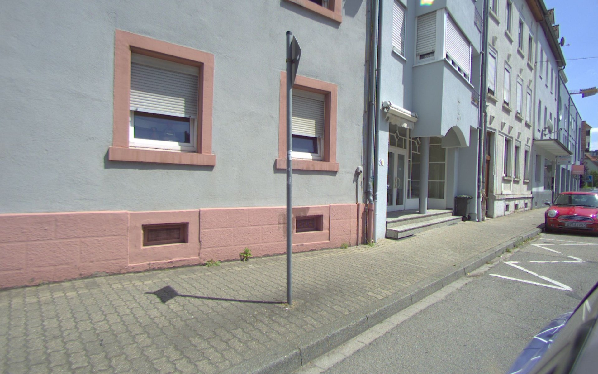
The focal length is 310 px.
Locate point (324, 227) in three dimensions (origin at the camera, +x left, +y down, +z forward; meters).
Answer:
(-0.60, 0.84, 6.18)

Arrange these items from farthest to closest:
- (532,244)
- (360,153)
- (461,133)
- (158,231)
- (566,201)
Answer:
(566,201) > (461,133) > (532,244) > (360,153) > (158,231)

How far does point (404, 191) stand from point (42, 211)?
1001cm

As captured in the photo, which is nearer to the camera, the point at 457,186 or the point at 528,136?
the point at 457,186

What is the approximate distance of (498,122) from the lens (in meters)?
13.4

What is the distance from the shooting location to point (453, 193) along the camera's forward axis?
11.9 meters

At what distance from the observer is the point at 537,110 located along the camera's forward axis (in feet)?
61.7

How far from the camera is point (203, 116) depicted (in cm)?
491

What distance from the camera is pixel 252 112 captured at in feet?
17.6

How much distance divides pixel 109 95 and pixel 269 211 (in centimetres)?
291

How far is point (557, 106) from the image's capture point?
80.5 feet

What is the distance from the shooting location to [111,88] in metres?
4.21

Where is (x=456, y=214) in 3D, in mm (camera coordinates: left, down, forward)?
(-6054, 1118, 11570)

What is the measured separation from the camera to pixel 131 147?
4329 millimetres

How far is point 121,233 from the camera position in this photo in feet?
13.9

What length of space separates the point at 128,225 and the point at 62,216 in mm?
748

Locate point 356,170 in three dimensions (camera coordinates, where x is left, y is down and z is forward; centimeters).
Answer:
(-134, -26, 670)

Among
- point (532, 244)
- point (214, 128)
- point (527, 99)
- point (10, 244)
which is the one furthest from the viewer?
point (527, 99)

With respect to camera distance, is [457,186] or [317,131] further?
[457,186]

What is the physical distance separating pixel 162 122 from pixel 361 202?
422 cm

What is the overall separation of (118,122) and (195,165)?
1.17 metres

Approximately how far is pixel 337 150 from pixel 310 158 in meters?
0.61

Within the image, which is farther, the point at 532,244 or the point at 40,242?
the point at 532,244
